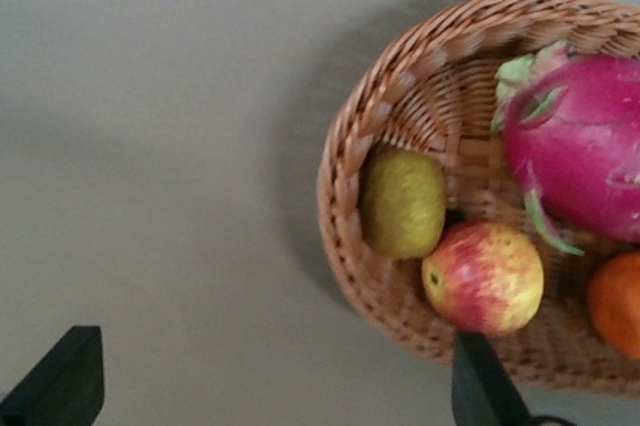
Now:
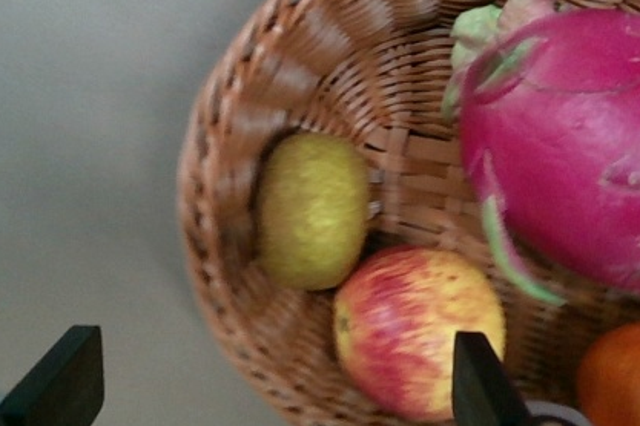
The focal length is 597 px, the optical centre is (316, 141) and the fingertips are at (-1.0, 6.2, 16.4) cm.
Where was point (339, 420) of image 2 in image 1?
[434, 341]
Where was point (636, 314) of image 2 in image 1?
[625, 247]
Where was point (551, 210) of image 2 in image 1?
[575, 197]
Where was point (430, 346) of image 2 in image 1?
[500, 289]
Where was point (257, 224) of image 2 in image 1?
[366, 217]
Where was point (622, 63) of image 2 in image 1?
[618, 103]
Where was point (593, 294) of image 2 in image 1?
[596, 237]
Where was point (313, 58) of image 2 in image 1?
[395, 96]
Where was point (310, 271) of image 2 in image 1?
[413, 249]
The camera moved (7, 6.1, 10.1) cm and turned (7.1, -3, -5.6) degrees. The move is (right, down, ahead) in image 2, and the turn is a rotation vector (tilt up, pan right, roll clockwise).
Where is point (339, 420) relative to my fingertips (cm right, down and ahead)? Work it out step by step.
In image 1: (434, 341)
Lens distortion: small
With the camera's turn undone = (434, 341) rotated by (-7.1, 3, 5.6) degrees = (449, 443)
Shift in x = 449 - 339 = 110 px
Pixels from centre = 449 - 316 = 133 px
Depth = (focal length * move right - pixels from centre * move ahead) / shift = (597 * 7 - 133 * 10.1) / 110 = (4179 - 1343.3) / 110 = 2835.7 / 110 = 25.8 cm
Right of the camera = (x - centre x) * depth / focal length = (339 - 316) * 25.8 / 597 = 1.0 cm
Down from the camera = (y - centre y) * depth / focal length = (420 - 141) * 25.8 / 597 = 12.1 cm
Offset = (right, down, depth) - fingertips = (1.0, 12.1, 25.8) - (-1.0, 6.2, 16.4) = (2.0, 5.9, 9.4) cm
Between the fingers? no
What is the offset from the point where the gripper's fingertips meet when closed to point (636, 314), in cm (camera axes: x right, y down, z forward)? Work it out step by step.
In image 1: (625, 247)
Lens distortion: small
With the camera's turn undone = (625, 247) rotated by (-7.1, 3, 5.6) degrees = (661, 363)
Shift in y = 363 - 314 = 49 px
Pixels from centre = 363 - 141 = 222 px
Depth = (focal length * move down - pixels from centre * move ahead) / shift = (597 * 6.1 - 222 * 10.1) / 49 = (3641.7 - 2242.2) / 49 = 1399.5 / 49 = 28.6 cm
Right of the camera ≈ 15.5 cm
Down from the camera ≈ 8.4 cm
Offset = (right, down, depth) - fingertips = (15.5, 8.4, 28.6) - (-1.0, 6.2, 16.4) = (16.5, 2.2, 12.2) cm
Between the fingers? no
